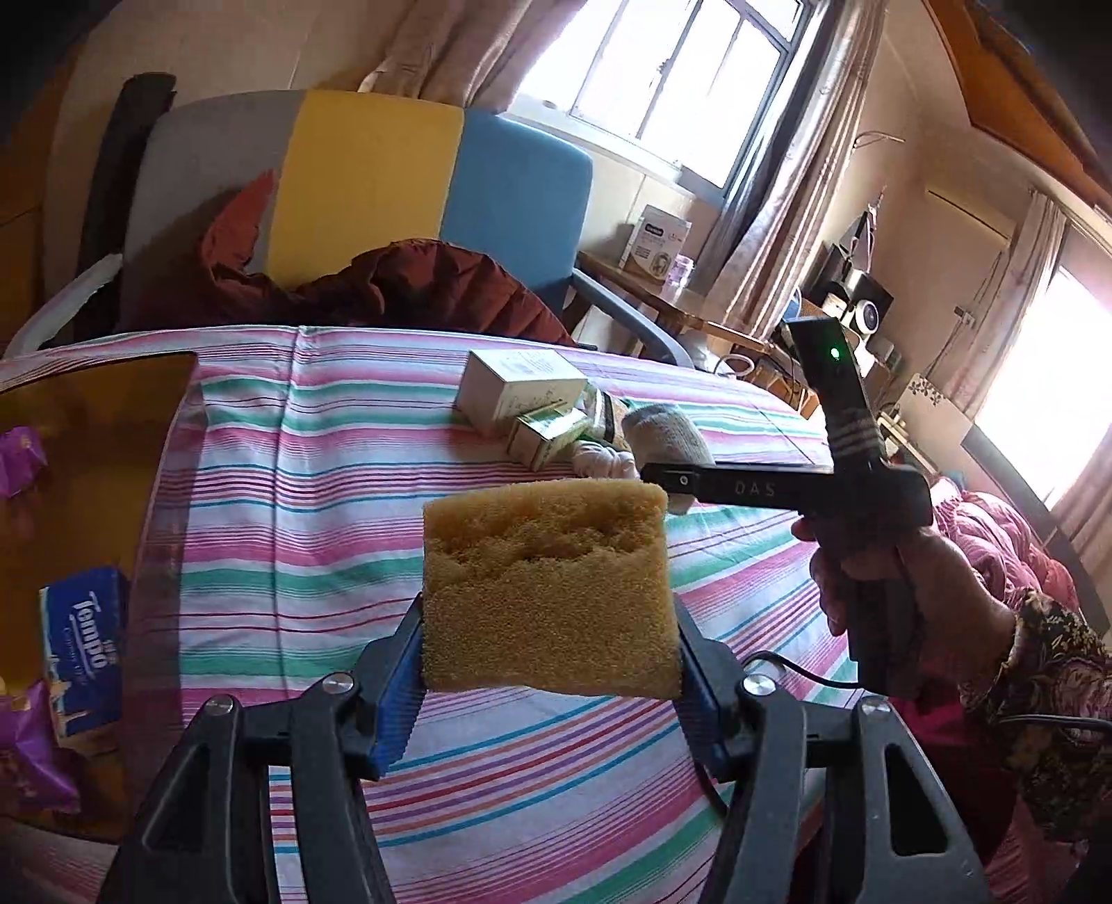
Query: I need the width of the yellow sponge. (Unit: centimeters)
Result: 7 cm.
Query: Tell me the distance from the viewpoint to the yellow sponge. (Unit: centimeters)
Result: 11 cm.
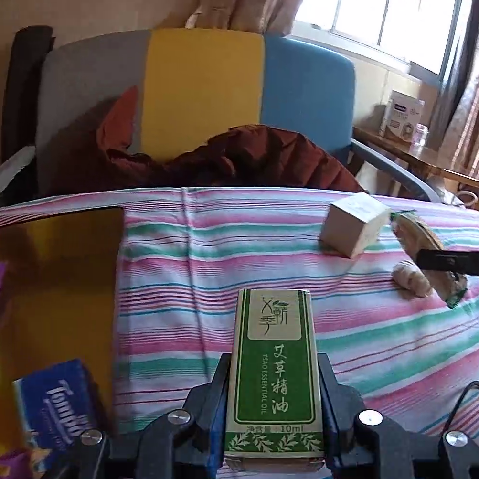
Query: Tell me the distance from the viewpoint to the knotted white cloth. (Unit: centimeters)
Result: 31 cm.
